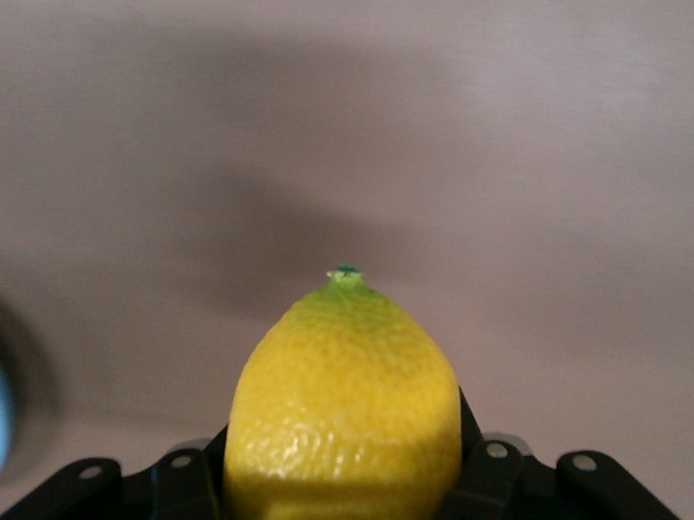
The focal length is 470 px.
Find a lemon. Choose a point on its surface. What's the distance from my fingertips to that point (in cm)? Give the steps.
Where the fingertips would meet: pixel (359, 403), depth ≈ 16.4 cm
Lemon: pixel (345, 429), depth ≈ 9.6 cm
Forward = object depth − fingertip depth = 9.6 − 16.4 = -6.8 cm
Right of the fingertips ≈ 0.2 cm
Down from the fingertips ≈ -1.9 cm
Distance = √(forward² + right² + down²) = √((-6.8)² + 0.2² + (-1.9)²) = 7.1 cm
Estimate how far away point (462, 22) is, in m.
0.233
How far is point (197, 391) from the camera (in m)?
0.317
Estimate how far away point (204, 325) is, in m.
0.299
